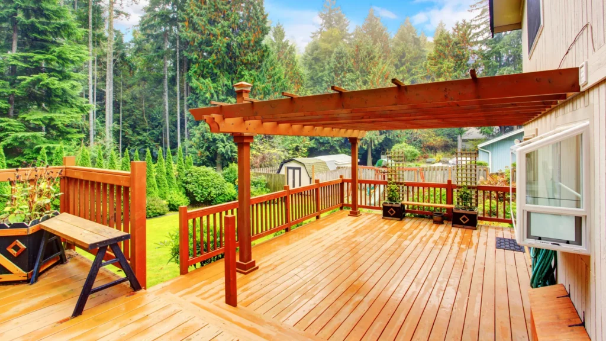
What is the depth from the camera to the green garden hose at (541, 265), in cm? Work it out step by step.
Opposite edges: (542, 248), (542, 286)
Real size parallel to the image plane ≈ 36.0 cm
Apparent size = 286 - 248 = 38 px
Focal length ≈ 310 px
Distance = focal length × real size / apparent size = 310 × 36.0 / 38 = 293.7 cm
